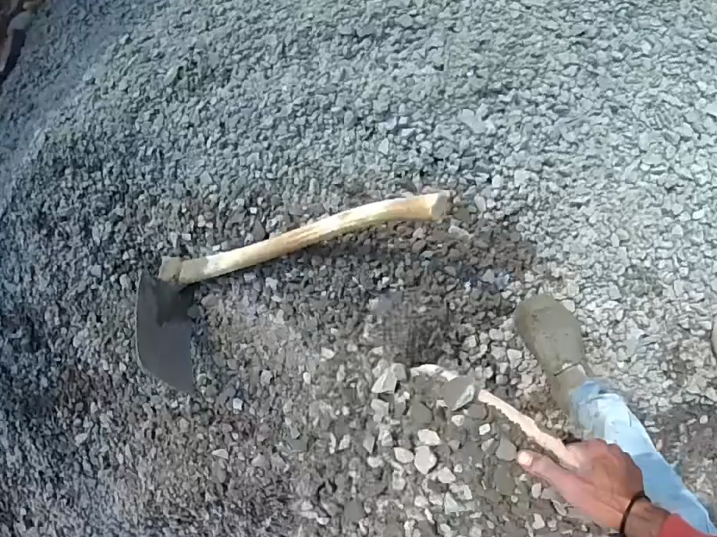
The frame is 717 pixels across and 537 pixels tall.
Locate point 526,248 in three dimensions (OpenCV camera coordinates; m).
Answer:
(0.345, -0.047, 0.953)

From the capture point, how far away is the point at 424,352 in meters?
0.955

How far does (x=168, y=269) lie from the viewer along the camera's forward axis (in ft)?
3.099

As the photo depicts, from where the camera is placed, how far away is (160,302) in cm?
93.2

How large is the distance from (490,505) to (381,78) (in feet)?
2.500

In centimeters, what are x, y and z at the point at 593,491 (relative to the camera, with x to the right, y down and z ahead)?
(20.7, 20.2, 36.2)

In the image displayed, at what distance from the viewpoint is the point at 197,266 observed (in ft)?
3.061

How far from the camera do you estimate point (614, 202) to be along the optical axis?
0.915 meters

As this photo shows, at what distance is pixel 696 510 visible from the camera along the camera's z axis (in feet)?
1.585

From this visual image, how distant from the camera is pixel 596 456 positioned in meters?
0.398

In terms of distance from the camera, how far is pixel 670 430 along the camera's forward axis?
1.007 metres

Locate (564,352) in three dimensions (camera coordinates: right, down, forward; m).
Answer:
(0.403, 0.162, 0.873)

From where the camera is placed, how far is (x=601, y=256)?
2.900 feet

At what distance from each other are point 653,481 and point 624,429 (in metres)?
0.163
